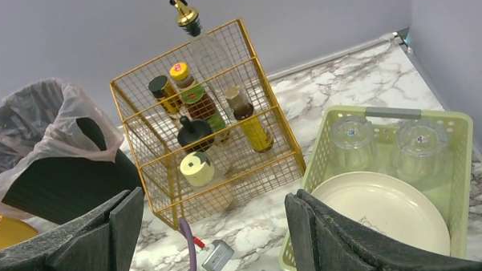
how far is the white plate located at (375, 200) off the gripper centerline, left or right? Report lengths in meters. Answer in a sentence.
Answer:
In the left-right direction, the white plate located at (375, 200) is displaced from the claw by 0.243 m right.
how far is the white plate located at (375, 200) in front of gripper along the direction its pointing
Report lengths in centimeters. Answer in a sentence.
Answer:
Along the tool axis, the white plate located at (375, 200) sits beyond the tool tip by 18.7 cm.
